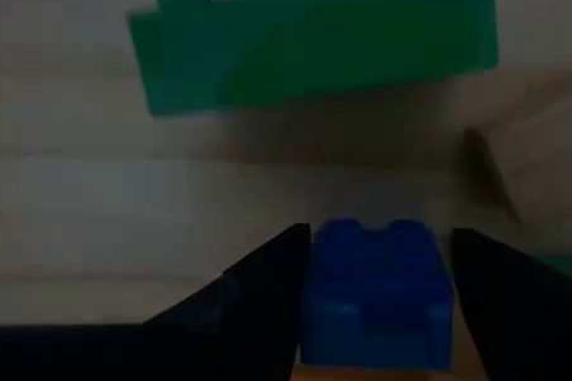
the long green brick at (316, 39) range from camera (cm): 7.1
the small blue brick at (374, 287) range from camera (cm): 7.9
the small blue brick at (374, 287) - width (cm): 2.9
